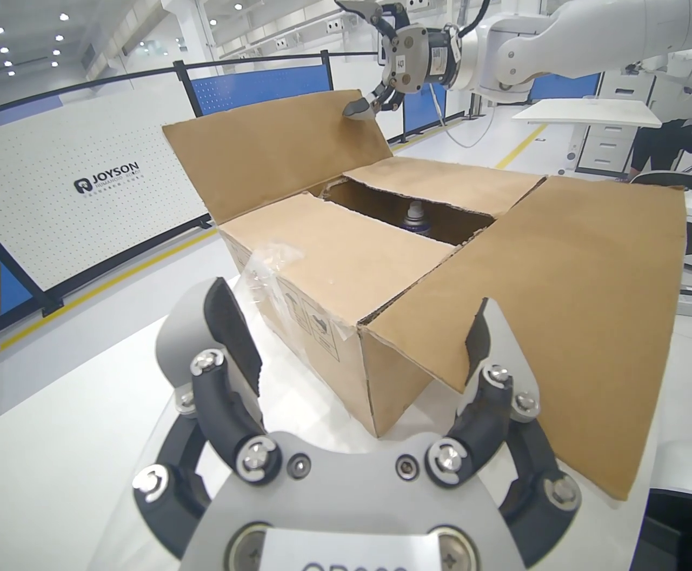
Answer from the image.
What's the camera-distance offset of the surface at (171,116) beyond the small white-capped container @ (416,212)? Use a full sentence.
Depth-wise, the surface at (171,116) exceeds the small white-capped container @ (416,212) by 134.3 centimetres.
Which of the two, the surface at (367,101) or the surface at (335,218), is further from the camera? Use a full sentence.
As for the surface at (367,101) and the surface at (335,218), the farther away is the surface at (367,101).
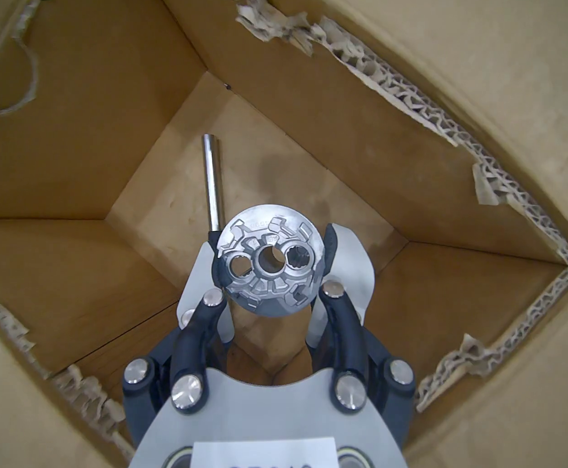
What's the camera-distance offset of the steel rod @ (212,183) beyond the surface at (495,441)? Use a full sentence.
Depth-wise, the steel rod @ (212,183) exceeds the surface at (495,441) by 15.0 centimetres.
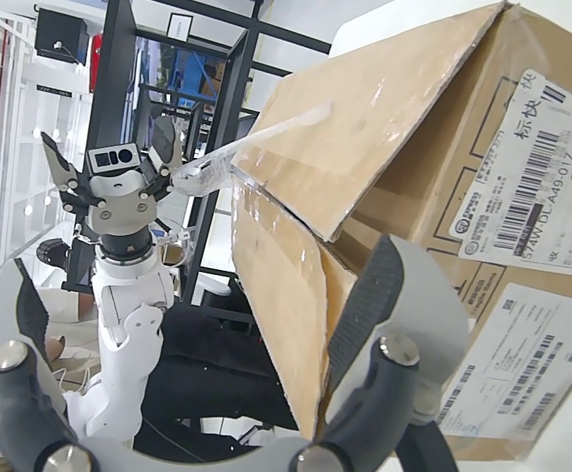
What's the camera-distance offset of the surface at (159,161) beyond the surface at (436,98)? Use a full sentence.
Depth-wise, the surface at (159,161) exceeds the surface at (436,98) by 18.5 centimetres.
